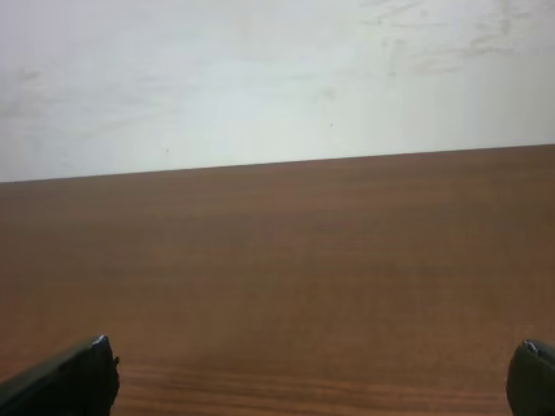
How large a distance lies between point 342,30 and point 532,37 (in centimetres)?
23.7

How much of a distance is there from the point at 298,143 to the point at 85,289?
344 millimetres

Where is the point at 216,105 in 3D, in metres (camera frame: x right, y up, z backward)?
(-0.089, 0.151, -0.631)

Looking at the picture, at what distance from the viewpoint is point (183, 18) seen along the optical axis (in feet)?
1.894

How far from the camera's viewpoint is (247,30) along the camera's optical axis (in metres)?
0.566

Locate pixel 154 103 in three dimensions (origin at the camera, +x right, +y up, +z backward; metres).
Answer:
(-0.185, 0.158, -0.650)

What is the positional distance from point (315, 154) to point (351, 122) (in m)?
0.074

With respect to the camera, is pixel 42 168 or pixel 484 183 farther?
pixel 42 168

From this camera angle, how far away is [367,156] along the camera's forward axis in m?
0.620

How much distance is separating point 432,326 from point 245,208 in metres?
0.291

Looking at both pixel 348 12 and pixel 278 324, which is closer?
pixel 278 324

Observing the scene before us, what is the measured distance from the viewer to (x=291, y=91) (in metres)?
0.595

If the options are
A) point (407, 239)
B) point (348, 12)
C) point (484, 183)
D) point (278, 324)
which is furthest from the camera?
point (348, 12)

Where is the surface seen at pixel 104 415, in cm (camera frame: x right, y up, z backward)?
(-3.7, -4.5, -9.5)

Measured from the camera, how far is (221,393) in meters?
0.305

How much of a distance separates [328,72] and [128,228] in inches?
13.16

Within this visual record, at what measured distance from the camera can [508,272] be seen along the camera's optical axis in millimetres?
354

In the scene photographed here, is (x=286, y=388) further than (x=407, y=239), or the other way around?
(x=407, y=239)

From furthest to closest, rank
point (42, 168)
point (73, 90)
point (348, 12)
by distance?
point (42, 168)
point (73, 90)
point (348, 12)

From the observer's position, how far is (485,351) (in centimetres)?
28.9

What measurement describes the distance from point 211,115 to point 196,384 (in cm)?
42.3

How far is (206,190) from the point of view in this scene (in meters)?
0.611

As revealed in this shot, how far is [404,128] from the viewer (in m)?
0.586
